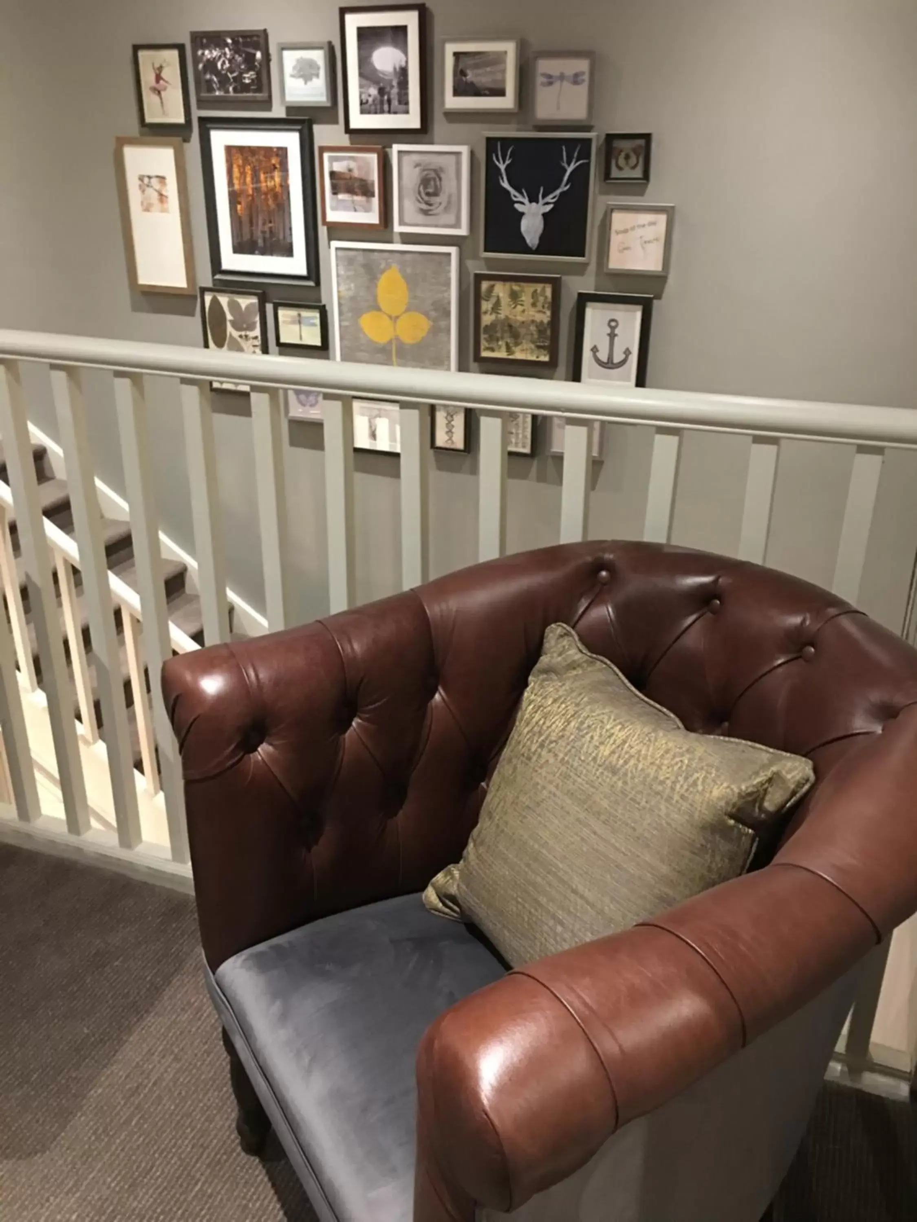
(1) Need to know how long the framed landscape photo seen at (259,199) is before moving on. Use meters. Return JSON.
Solution: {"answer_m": 0.46}
(2) Does the thin white frame seen at (589,204) fit in 0.1 m of space side to side? Return JSON.
Solution: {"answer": false}
(3) camera to the black picture frame seen at (307,198) distance pls
Use meters. Return JSON.
Solution: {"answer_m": 4.09}
